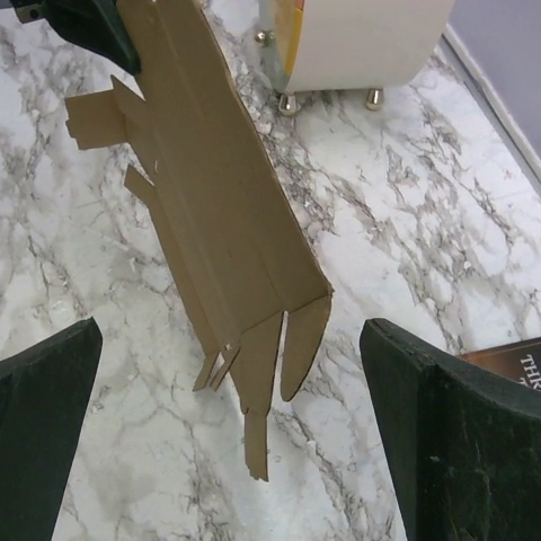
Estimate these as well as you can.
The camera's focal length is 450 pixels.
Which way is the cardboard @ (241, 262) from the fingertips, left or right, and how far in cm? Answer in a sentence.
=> Centering the tool tip on the cardboard @ (241, 262) calls for a sideways translation of 0.4 cm right.
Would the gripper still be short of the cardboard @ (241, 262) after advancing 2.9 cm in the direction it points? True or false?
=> True
